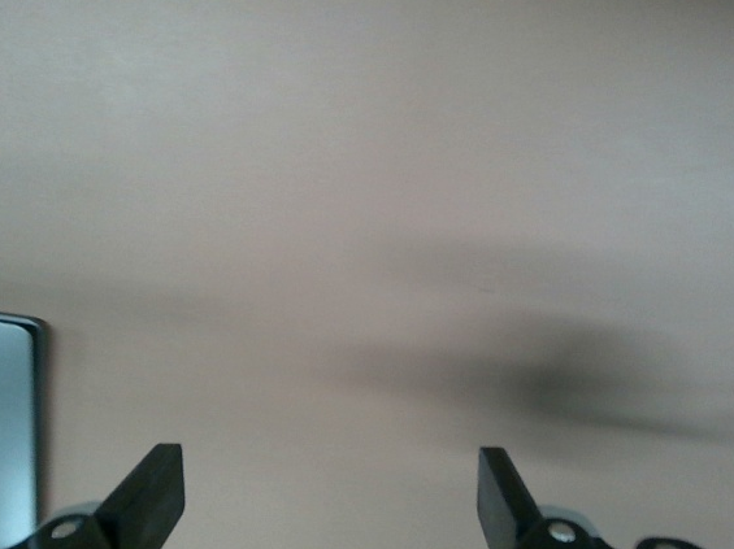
Prompt: Which one is closer to the lens, the surface at x=190, y=65 or the surface at x=117, y=456, in this image?
[A] the surface at x=190, y=65
[B] the surface at x=117, y=456
Response: A

Prompt: Let me know the depth of the surface at x=138, y=83.
[A] 13.4 inches
[B] 19.0 inches
Response: A

Prompt: In this picture, how far from the camera is the surface at x=121, y=427?
[A] 28.4 inches
[B] 15.7 inches
Response: B

Prompt: Less than 6 inches between the lens and the surface at x=144, y=120?
[A] No
[B] Yes
Response: A

Prompt: In three-dimensional space, how far apart are the surface at x=117, y=456 and the surface at x=190, y=65?
[A] 3.3 inches
[B] 6.4 inches
[C] 12.1 inches
[D] 1.8 inches
Response: C

Prompt: camera to the surface at x=619, y=435 distance pls
[A] 9.1 inches
[B] 15.9 inches
Response: B

Prompt: If I drew a straight line from the surface at x=144, y=120 to the surface at x=307, y=214, how long would it be?
[A] 5.1 inches
[B] 8.2 inches
Response: A

